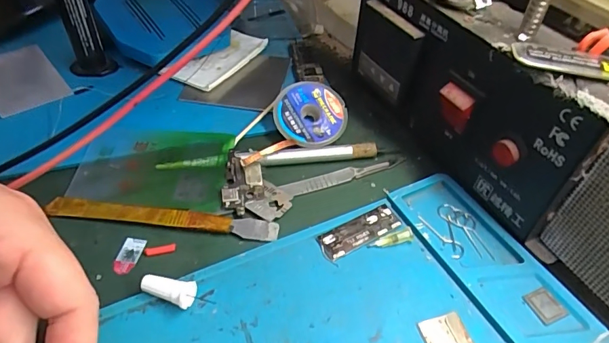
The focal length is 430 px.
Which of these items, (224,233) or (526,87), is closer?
(526,87)

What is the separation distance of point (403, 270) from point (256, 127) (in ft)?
0.42

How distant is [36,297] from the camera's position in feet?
0.52

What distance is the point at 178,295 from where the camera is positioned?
7.17 inches

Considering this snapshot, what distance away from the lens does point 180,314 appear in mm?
188

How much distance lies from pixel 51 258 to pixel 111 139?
0.11m

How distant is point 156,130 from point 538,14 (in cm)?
21.0

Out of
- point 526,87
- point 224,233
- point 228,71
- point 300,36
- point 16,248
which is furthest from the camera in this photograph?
point 300,36

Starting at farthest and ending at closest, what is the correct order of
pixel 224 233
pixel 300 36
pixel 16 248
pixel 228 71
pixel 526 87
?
pixel 300 36
pixel 228 71
pixel 224 233
pixel 526 87
pixel 16 248

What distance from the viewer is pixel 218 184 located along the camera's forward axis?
0.781 feet

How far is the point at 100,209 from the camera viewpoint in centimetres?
22.8

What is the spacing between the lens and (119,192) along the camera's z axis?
0.778ft

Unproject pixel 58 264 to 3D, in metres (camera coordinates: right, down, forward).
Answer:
(-0.091, 0.034, 0.160)

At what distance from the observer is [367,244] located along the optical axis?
0.21 meters

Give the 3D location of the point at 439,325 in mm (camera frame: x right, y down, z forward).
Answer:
(58, 66, 187)

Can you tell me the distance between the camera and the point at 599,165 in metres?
0.17

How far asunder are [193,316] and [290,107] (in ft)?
0.45

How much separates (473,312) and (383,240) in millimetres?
51

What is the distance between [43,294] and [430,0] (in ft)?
0.69

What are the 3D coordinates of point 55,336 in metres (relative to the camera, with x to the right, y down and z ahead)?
(-0.092, 0.061, 0.159)

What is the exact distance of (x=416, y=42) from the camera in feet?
0.74

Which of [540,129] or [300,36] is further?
[300,36]

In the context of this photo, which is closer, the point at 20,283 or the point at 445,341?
the point at 20,283
